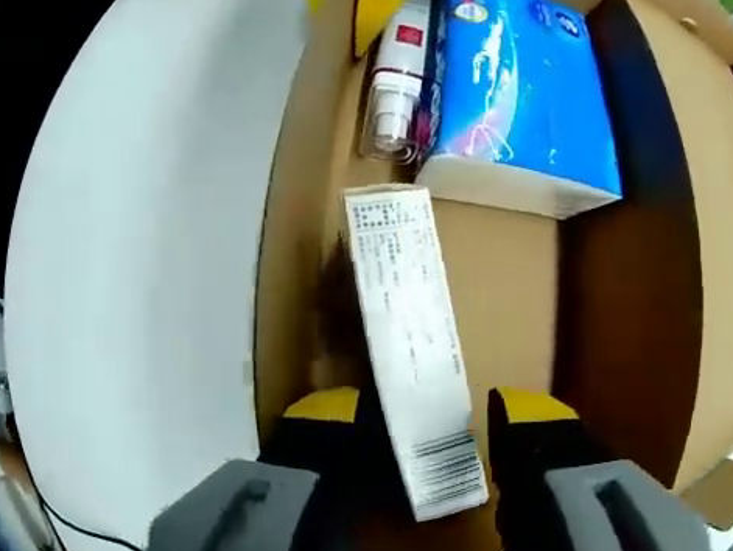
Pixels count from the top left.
Query: Can you tell me which is farther away, the surface at [237, 369] or the surface at [590, 151]?
Result: the surface at [237, 369]
Query: The surface at [430, 294] and the surface at [357, 170]: which one is nearer to the camera?
Result: the surface at [430, 294]
Query: what depth is the surface at [422, 441] at
No need to be exact.
Result: 0.09 metres
Query: In this photo, does the surface at [564, 86] lie less than 0.23 metres from the point the shot was taken from?
Result: yes
